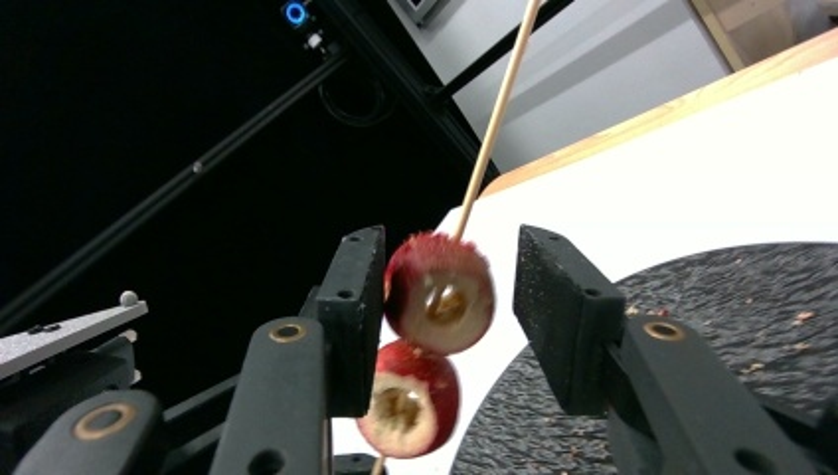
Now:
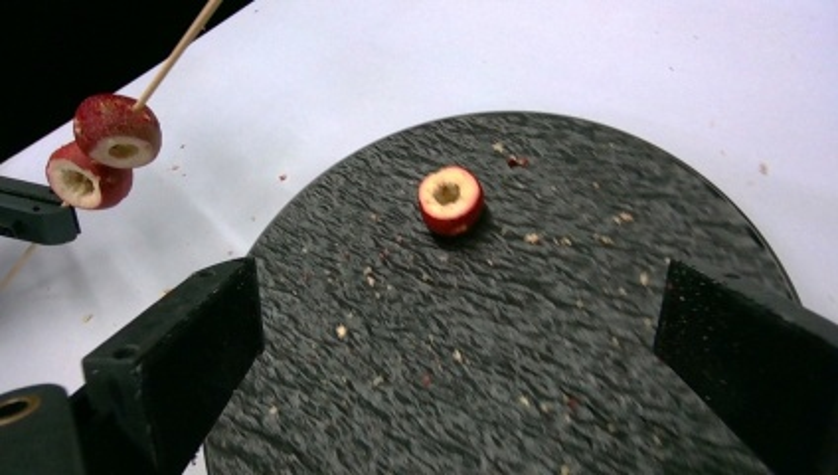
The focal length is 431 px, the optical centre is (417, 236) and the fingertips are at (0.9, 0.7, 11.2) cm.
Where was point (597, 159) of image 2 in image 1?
[734, 278]
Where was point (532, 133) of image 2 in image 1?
[656, 285]
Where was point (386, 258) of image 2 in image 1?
[577, 456]
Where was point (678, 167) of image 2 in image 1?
[820, 247]
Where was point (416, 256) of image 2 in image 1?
[604, 442]
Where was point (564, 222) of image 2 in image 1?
[740, 349]
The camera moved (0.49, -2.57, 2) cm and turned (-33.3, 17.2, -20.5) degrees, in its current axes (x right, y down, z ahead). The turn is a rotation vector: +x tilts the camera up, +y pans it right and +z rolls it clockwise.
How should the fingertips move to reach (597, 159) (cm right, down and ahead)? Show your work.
Match in image 1: (734, 278)
Lens distortion: small
With the camera's turn undone = (734, 278) rotated by (33.3, -17.2, 20.5) degrees = (589, 110)
Parallax in y = 110 − 159 = -49 px
Pixels from centre = 110 − 236 = -126 px
Depth = (focal length × move down − pixels from centre × move ahead) / parallax = (431 × (-2.57) − (-126) × 2) / (-49) = (-1107.67 − (-252)) / (-49) = -855.67 / (-49) = 17.5 cm
Right of the camera = (x − centre x) × depth / focal length = (597 − 417) × 17.5 / 431 = 7.3 cm
Down from the camera = (y − centre y) × depth / focal length = (159 − 236) × 17.5 / 431 = -3.1 cm
From the fingertips = (right, down, depth) − fingertips = (7.3, -3.1, 17.5) − (0.9, 0.7, 11.2) = (6.4, -3.8, 6.3) cm
Is that point where the fingertips would close? no
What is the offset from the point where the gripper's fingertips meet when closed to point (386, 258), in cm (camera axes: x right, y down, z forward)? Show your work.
Match in image 1: (577, 456)
Lens distortion: small
With the camera's turn undone = (577, 456) rotated by (33.3, -17.2, 20.5) degrees = (399, 202)
Parallax in y = 202 − 258 = -56 px
Pixels from centre = 202 − 236 = -34 px
Depth = (focal length × move down − pixels from centre × move ahead) / parallax = (431 × (-2.57) − (-34) × 2) / (-56) = (-1107.67 − (-68)) / (-56) = -1039.67 / (-56) = 18.6 cm
Right of the camera = (x − centre x) × depth / focal length = (386 − 417) × 18.6 / 431 = -1.3 cm
Down from the camera = (y − centre y) × depth / focal length = (258 − 236) × 18.6 / 431 = 0.9 cm
From the fingertips = (right, down, depth) − fingertips = (-1.3, 0.9, 18.6) − (0.9, 0.7, 11.2) = (-2.2, 0.2, 7.4) cm
Is that point where the fingertips would close? no
